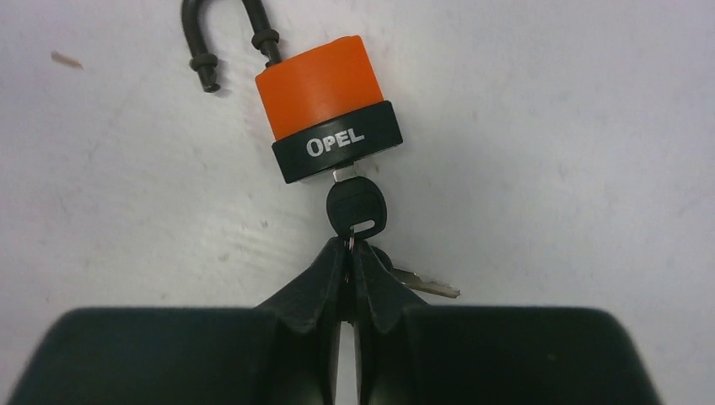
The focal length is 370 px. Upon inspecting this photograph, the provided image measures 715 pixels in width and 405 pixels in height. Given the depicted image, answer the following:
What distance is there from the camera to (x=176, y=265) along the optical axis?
0.523 ft

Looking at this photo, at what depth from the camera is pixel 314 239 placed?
0.157m

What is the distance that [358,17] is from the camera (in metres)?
0.143

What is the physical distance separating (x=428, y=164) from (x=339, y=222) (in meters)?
0.045

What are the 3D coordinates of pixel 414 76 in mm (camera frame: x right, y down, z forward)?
(24, -50, 146)

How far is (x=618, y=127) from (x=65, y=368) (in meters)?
0.185

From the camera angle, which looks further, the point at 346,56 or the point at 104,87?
the point at 104,87

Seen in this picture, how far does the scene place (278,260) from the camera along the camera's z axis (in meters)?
0.159

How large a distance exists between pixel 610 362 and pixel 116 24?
182 millimetres

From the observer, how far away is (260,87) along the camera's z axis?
0.130 metres

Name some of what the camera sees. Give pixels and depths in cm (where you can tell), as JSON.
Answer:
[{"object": "thin key ring", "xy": [352, 240]}, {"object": "white table", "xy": [590, 126], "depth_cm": 15.0}, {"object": "shackle", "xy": [195, 34], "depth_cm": 13.7}, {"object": "spare silver key", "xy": [426, 285], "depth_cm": 16.0}]

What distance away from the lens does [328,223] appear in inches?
6.16

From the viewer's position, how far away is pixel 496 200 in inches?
6.09

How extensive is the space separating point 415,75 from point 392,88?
0.010m

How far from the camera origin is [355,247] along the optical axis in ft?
0.447

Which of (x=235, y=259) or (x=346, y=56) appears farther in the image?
(x=235, y=259)

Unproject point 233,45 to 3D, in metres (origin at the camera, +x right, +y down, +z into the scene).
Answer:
(-0.048, -0.062, 0.144)
